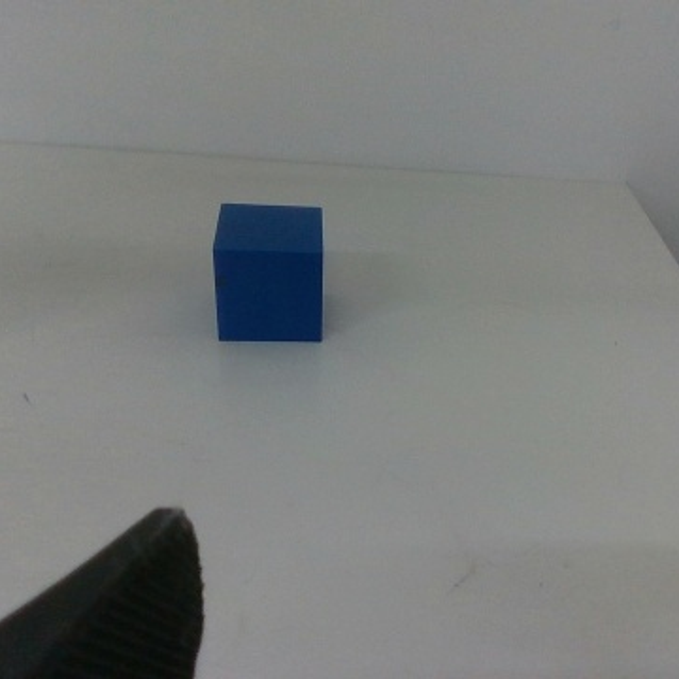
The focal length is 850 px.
* **lateral correction for the blue cube:** left: 80 mm
* **distance from camera to the blue cube:** 421 mm
